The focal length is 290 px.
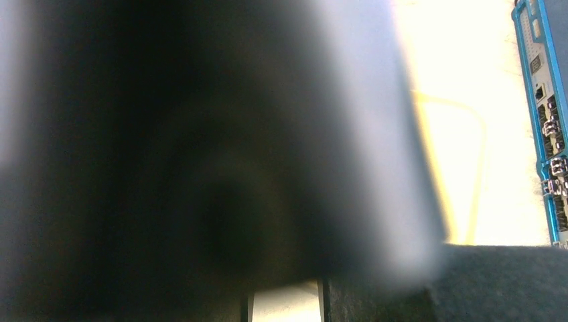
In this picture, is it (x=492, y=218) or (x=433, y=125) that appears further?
(x=433, y=125)

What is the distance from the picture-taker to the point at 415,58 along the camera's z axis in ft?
1.128

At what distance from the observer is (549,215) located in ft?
0.825

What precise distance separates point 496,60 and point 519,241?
0.207 meters

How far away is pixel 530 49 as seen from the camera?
0.313 metres

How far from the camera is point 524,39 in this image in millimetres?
326

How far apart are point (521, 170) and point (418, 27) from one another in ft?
0.680

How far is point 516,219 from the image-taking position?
0.259 m

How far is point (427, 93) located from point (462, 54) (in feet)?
0.243

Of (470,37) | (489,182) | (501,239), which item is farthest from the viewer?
(470,37)

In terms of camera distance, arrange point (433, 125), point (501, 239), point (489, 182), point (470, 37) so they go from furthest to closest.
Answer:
point (470, 37)
point (433, 125)
point (489, 182)
point (501, 239)

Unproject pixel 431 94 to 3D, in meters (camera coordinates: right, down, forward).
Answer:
(0.158, -0.079, 0.321)

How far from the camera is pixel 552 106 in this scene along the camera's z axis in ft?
0.886

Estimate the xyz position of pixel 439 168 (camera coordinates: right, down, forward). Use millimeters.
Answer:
(147, 3, 283)

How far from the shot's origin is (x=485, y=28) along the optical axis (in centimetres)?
35.0

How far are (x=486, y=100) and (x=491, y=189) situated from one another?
0.102 metres

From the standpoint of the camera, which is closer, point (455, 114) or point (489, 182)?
point (489, 182)

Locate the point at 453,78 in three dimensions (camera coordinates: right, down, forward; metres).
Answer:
(0.185, -0.099, 0.327)

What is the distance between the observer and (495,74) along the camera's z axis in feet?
1.058

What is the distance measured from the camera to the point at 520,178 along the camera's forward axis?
273 millimetres

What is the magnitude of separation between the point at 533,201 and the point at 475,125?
8.7 centimetres

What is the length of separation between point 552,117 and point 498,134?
0.043m

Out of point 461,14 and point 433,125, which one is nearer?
point 433,125
